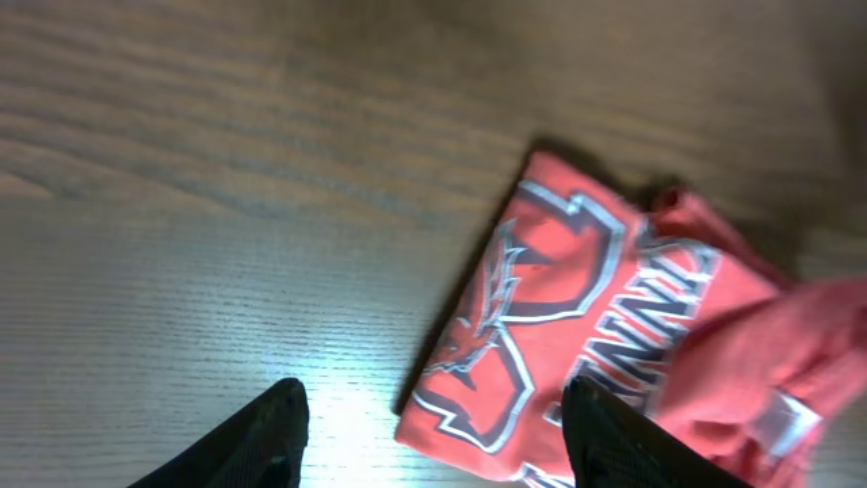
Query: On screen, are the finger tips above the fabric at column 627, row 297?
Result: No.
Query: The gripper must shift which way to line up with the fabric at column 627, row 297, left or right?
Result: Right.
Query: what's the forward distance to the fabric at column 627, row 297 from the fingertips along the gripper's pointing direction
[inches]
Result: 4.5 in.
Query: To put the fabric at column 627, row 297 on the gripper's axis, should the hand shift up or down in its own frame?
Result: Down.
